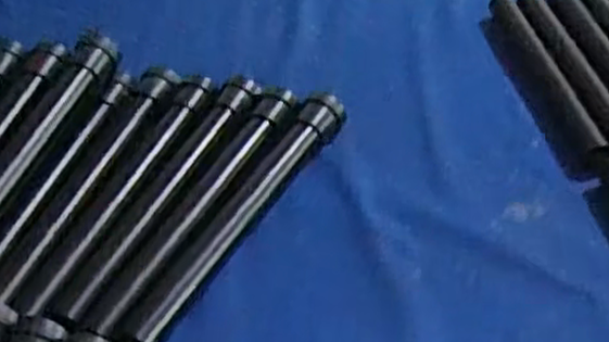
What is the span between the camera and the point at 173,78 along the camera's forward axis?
685 millimetres

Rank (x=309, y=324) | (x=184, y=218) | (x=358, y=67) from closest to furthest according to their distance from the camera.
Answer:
(x=309, y=324) < (x=184, y=218) < (x=358, y=67)

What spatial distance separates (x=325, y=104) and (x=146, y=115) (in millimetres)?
142

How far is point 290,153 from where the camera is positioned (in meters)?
0.62

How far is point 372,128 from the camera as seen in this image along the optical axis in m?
0.65

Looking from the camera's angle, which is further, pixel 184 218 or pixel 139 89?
pixel 139 89

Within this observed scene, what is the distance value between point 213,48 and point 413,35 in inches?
7.07

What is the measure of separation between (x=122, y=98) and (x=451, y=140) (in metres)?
0.26

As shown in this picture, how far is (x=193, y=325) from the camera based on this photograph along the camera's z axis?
53.2 cm

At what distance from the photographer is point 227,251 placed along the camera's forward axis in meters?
0.57

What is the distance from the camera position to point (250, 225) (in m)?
0.59

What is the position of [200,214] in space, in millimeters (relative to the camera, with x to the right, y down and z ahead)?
(-73, 31, 591)

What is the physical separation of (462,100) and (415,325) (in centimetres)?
21.9

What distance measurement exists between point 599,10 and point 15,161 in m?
0.49

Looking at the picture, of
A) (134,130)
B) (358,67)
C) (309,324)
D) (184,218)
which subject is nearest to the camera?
(309,324)

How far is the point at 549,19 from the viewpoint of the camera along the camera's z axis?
70.1 cm

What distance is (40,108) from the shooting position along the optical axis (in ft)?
2.10

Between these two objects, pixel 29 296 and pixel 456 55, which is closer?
pixel 29 296

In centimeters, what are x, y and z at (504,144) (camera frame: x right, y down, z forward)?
(15.2, -2.0, 62.2)

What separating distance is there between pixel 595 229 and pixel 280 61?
0.32m

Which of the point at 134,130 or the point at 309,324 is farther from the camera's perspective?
the point at 134,130

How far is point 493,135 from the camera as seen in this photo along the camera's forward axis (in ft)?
2.07

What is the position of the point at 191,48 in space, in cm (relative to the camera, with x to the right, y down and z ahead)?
(-9.9, -10.8, 74.5)
